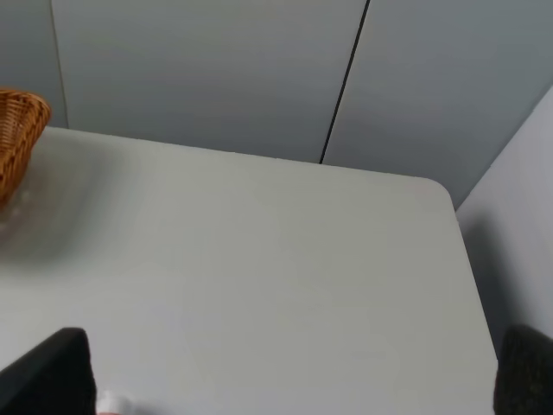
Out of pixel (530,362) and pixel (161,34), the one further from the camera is pixel (161,34).
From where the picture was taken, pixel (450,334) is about 53 cm away.
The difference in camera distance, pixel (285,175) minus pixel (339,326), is 14 cm.
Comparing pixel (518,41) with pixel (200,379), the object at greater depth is pixel (518,41).
